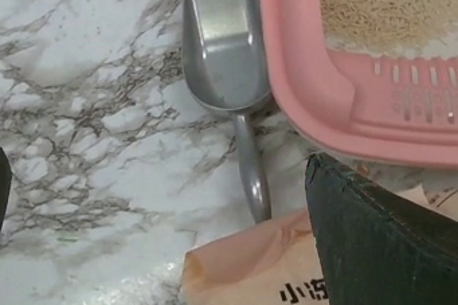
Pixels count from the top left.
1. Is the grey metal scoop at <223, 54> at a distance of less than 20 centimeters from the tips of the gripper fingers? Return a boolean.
False
